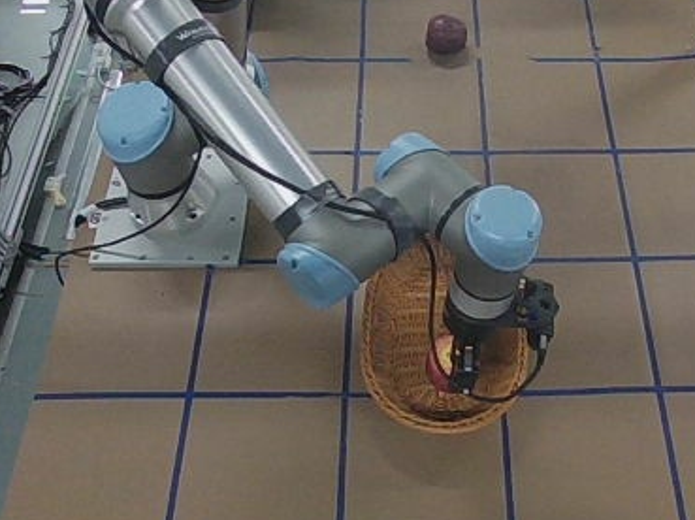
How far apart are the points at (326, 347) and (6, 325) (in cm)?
141.4
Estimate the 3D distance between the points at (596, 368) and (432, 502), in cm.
32.7
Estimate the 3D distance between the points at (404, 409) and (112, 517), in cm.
43.5
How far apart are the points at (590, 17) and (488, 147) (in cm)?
42.8
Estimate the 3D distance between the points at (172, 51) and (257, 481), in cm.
60.1
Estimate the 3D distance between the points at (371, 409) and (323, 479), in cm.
12.4
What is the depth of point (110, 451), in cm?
102.0
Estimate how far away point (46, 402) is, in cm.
105.6
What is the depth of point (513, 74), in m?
1.394
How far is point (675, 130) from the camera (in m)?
1.315
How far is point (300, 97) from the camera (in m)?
1.373
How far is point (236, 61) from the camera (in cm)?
68.0
